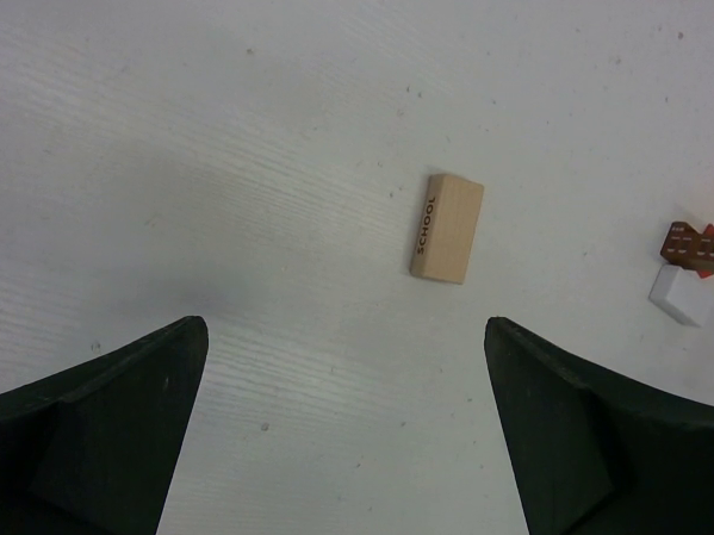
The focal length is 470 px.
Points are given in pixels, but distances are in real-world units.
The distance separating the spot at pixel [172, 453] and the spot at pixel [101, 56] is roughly 16.8 cm.
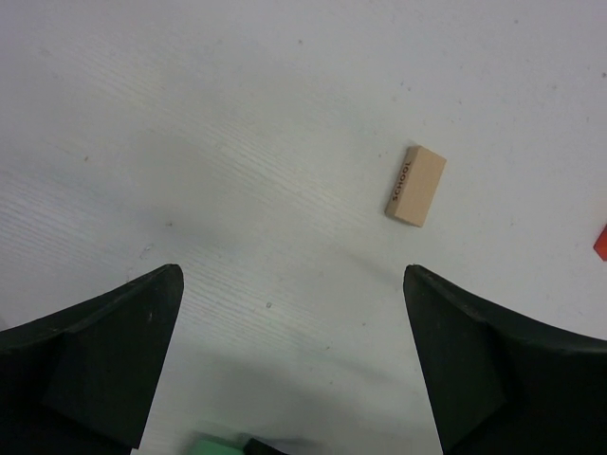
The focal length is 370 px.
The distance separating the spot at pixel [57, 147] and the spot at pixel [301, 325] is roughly 20.0 cm.
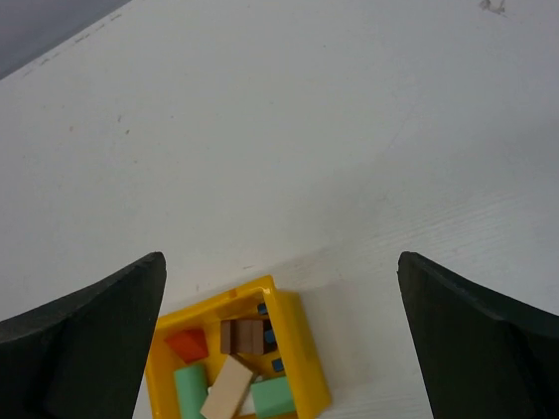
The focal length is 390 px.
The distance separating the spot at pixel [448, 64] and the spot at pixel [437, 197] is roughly 12.4 cm.
